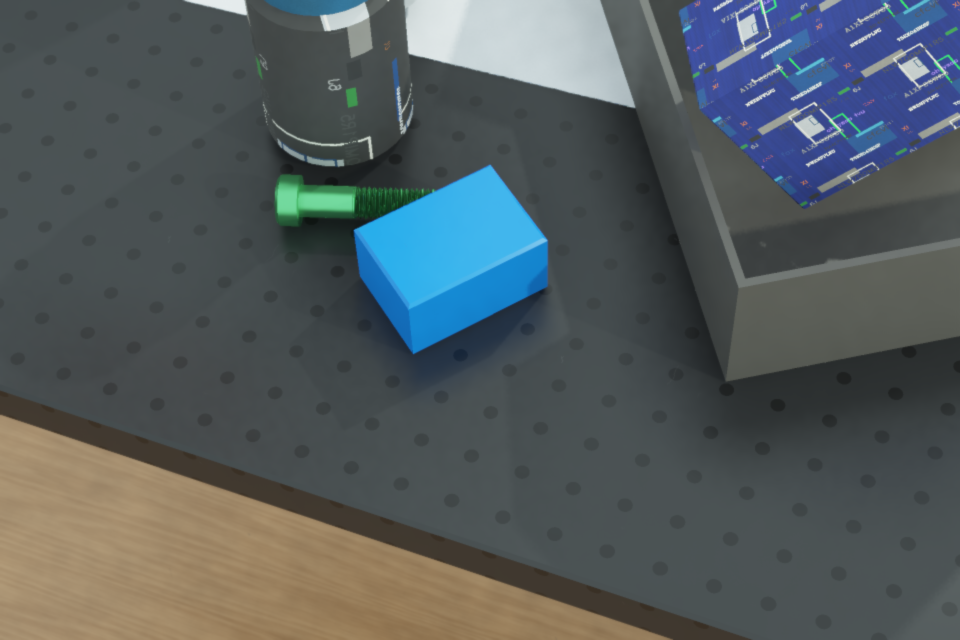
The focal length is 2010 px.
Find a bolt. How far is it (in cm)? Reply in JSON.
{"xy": [336, 201], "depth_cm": 95.7}
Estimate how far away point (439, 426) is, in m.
0.91
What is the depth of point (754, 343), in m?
0.89
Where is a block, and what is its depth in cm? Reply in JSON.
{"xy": [452, 258], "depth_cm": 91.1}
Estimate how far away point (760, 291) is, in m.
0.86
